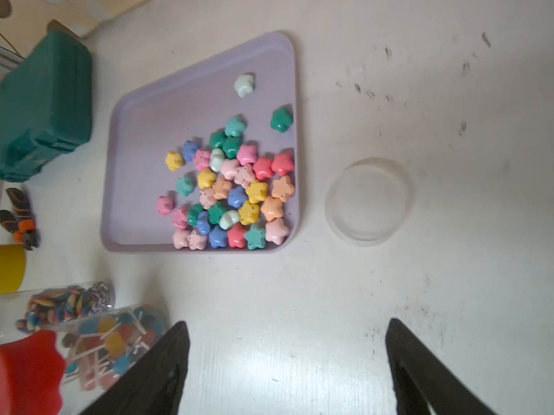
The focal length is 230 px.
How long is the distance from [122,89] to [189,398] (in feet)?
1.42

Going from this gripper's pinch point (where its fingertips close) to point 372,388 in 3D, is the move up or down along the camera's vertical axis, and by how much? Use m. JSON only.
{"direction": "down", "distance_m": 0.086}

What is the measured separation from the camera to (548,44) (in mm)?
161

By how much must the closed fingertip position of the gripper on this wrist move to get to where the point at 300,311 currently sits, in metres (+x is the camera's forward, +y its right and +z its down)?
(0.123, 0.020, 0.041)

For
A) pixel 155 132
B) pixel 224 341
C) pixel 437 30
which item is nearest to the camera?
pixel 437 30

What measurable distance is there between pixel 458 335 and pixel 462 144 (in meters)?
0.13

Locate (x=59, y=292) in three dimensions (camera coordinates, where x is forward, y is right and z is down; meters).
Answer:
(0.293, -0.267, 0.097)

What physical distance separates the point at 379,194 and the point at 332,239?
0.06m

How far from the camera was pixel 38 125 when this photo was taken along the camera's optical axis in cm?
38.2

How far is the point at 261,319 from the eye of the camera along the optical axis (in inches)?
9.27

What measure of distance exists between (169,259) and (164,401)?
0.24m

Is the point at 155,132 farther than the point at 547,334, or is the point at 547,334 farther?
the point at 155,132

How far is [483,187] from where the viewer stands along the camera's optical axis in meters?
0.17

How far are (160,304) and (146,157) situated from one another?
0.19 m

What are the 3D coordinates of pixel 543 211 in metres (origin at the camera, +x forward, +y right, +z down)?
(0.154, 0.181, 0.002)

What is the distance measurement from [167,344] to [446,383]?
8.7cm

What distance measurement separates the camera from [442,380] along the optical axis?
0.07m

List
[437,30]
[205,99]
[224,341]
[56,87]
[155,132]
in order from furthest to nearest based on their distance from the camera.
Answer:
[56,87]
[155,132]
[205,99]
[224,341]
[437,30]

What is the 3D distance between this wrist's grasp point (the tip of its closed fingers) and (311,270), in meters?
0.13

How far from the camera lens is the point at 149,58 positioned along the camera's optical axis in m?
0.36

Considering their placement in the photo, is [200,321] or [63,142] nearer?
[200,321]

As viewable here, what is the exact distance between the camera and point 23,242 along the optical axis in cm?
44.7

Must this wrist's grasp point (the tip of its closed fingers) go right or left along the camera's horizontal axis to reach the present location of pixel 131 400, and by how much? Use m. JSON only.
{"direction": "left", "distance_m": 0.042}

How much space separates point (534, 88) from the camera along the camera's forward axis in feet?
0.53

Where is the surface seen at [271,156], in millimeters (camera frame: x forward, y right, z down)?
(247, -5, -51)

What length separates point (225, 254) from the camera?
0.865 feet

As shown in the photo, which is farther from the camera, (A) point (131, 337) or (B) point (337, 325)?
(A) point (131, 337)
